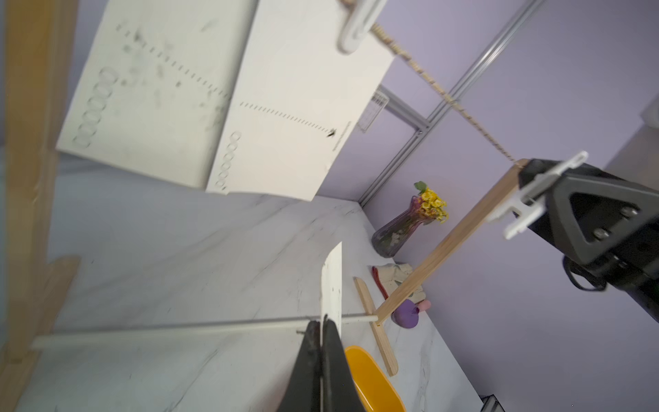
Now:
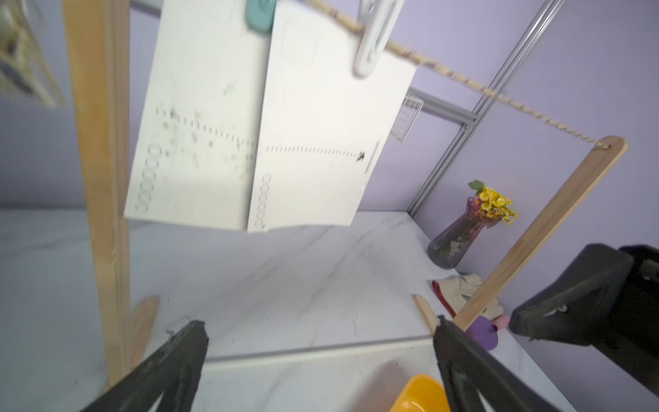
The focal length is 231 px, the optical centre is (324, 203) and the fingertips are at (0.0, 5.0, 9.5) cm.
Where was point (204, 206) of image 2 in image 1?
[160, 154]
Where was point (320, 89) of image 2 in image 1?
[304, 54]
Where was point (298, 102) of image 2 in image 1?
[280, 61]
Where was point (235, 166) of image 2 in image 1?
[202, 115]
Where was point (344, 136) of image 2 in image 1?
[319, 109]
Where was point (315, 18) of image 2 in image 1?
out of view
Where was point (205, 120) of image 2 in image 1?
[176, 55]
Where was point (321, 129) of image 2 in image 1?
[298, 96]
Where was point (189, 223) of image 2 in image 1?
[139, 170]
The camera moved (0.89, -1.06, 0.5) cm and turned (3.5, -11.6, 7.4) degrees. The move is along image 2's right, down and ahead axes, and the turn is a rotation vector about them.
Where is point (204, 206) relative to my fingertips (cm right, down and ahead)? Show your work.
In image 1: (160, 154)
Lens distortion: small, but non-square pixels can throw off triangulation
Depth ≈ 15.9 cm
Right of the camera = (x - centre x) × depth / focal length = (204 - 324) × 15.9 / 231 = -8.3 cm
Down from the camera = (y - centre y) × depth / focal length = (206 - 203) × 15.9 / 231 = 0.2 cm
From the fingertips = (right, down, depth) - fingertips = (-8.3, 0.2, 15.9) - (0.0, 5.0, 9.5) = (-8.3, -4.8, 6.4) cm
Would closing now pinch that exact spot? no
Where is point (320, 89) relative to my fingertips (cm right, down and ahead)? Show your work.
In image 1: (304, 54)
Lens distortion: small, but non-square pixels can throw off triangulation
Depth ≈ 14.3 cm
Right of the camera ≈ -0.2 cm
Down from the camera ≈ -6.6 cm
From the fingertips = (right, down, depth) - fingertips = (-0.2, -6.6, 14.3) - (0.0, 5.0, 9.5) = (-0.2, -11.6, 4.8) cm
Would closing now pinch that exact spot? no
